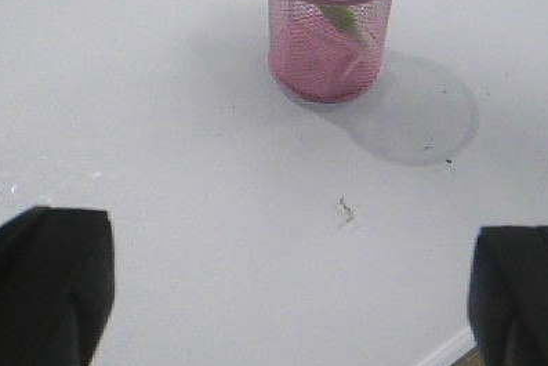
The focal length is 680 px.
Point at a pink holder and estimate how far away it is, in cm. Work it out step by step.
Position in the image: (325, 62)
Opposite edges: (269, 3), (391, 3)
Apparent size = 391 - 269 = 122 px
Real size ≈ 7.3 cm
Distance = focal length × real size / apparent size = 680 × 7.3 / 122 = 40.7 cm
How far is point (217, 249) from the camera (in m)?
0.39
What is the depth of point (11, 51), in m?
0.48
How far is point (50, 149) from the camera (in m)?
0.43
